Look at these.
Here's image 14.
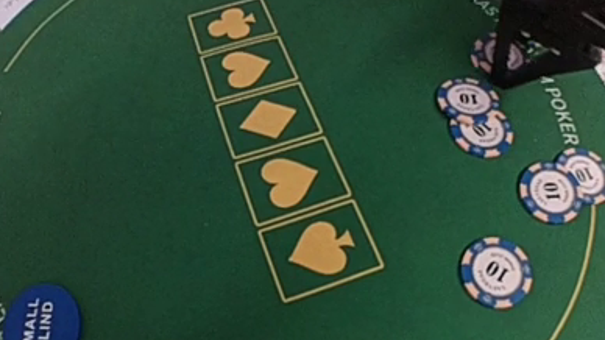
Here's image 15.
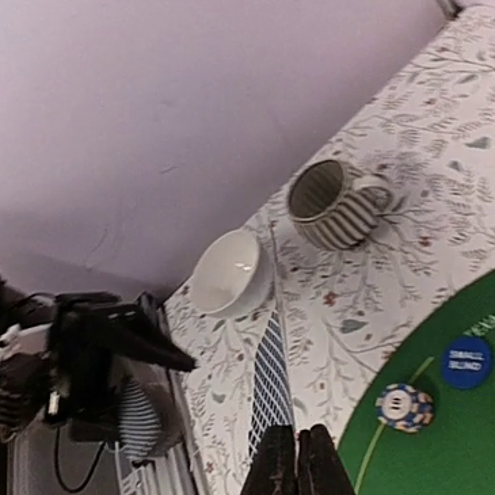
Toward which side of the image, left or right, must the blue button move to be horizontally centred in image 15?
left

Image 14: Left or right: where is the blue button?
left

